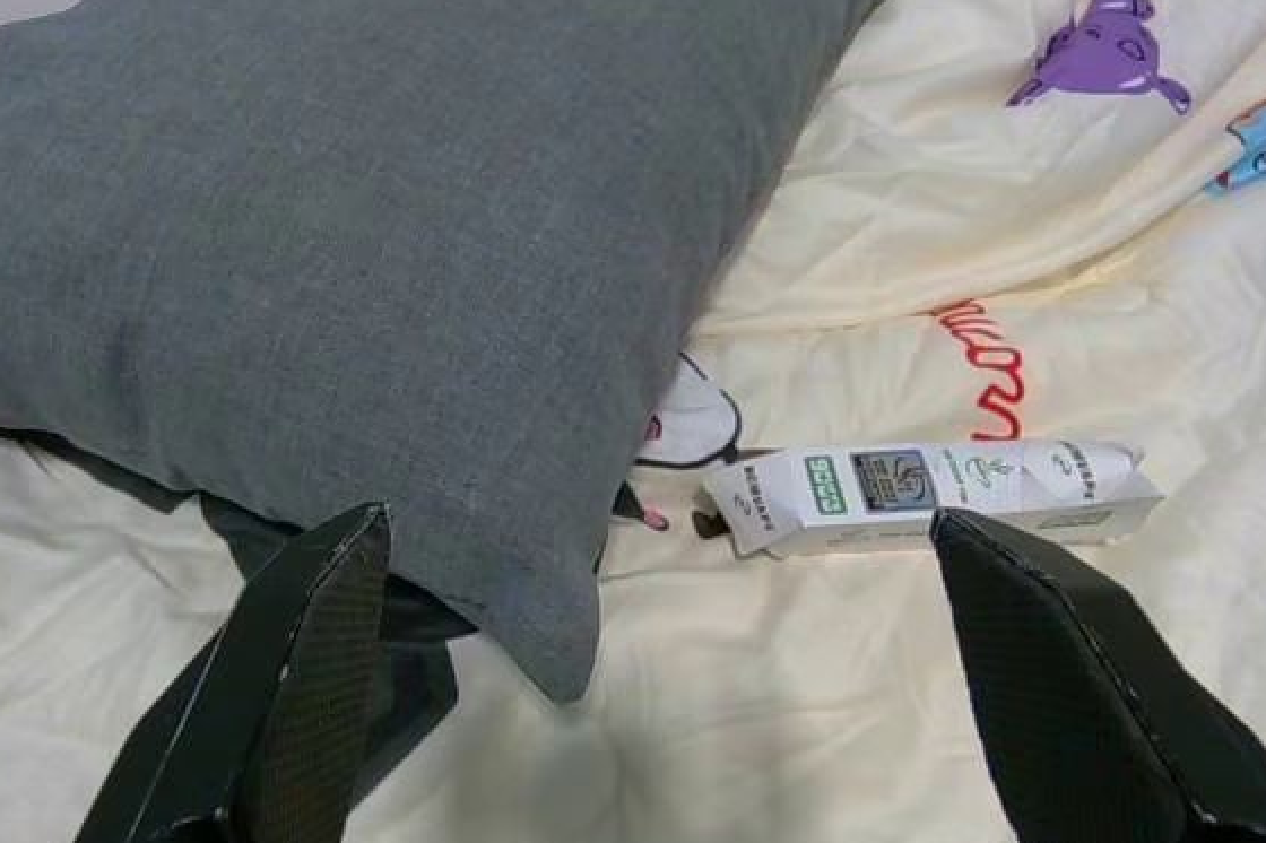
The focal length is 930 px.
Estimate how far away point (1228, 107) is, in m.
0.472
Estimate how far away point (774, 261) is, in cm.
40.1
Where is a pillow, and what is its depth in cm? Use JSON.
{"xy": [356, 209], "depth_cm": 24.2}
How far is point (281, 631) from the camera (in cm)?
8.2
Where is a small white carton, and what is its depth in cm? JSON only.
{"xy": [869, 498], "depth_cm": 30.4}
